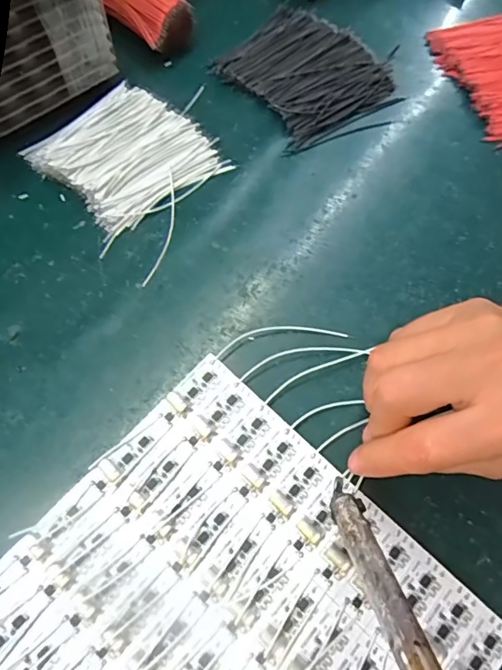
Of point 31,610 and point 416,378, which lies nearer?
point 416,378

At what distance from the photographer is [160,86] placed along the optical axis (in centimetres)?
34.5

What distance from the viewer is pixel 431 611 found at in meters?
0.227

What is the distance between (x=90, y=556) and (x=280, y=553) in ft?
0.295

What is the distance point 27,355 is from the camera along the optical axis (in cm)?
26.7

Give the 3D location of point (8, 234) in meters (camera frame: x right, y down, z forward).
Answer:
(-0.146, -0.060, 0.293)

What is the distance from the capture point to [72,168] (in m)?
0.298

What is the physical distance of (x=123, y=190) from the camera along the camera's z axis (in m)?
0.299

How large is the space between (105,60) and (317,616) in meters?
0.352

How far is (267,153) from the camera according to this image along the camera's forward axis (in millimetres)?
322

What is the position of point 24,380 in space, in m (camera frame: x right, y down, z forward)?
(-0.121, 0.024, 0.262)

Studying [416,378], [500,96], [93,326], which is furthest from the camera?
[500,96]

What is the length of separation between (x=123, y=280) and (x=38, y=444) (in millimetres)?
101

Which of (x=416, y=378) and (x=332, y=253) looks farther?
(x=332, y=253)

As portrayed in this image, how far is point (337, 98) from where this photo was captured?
33.3 centimetres

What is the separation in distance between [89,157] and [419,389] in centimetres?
23.8

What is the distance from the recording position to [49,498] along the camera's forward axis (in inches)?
9.42

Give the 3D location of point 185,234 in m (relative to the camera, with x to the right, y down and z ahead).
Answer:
(-0.040, -0.062, 0.299)

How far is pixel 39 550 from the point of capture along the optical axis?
0.230 metres

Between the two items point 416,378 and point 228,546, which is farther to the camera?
point 228,546

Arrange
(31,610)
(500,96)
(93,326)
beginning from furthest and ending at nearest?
(500,96) > (93,326) > (31,610)

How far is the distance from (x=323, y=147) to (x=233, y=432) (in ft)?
0.649

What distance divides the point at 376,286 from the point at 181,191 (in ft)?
0.444
